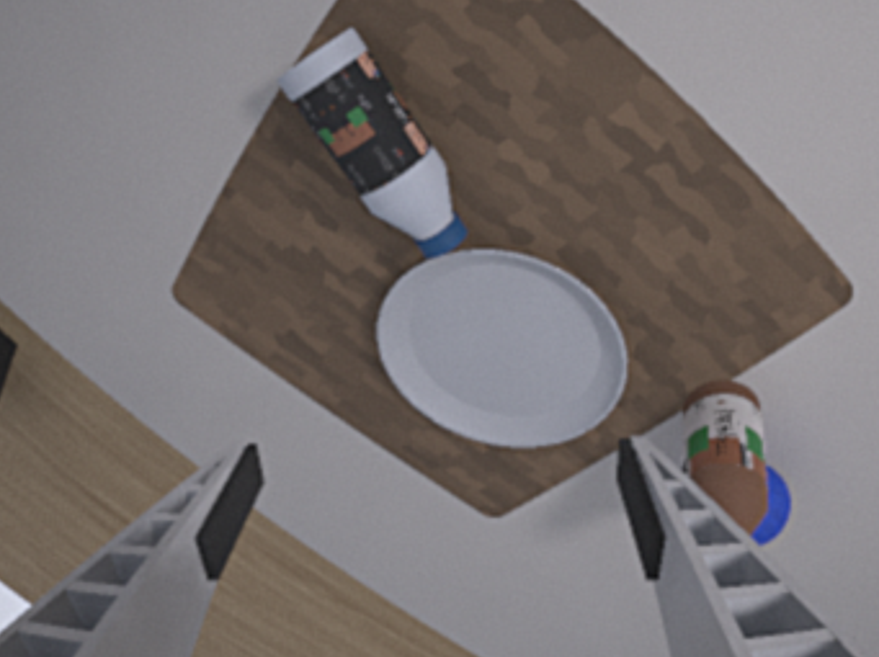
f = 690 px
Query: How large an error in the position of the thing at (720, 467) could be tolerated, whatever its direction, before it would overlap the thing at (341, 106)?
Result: 19.7 cm
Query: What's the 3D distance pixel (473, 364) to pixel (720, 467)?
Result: 19.1 cm
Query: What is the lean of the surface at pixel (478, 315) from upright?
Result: 90°
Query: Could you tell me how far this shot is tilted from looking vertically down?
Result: 42°
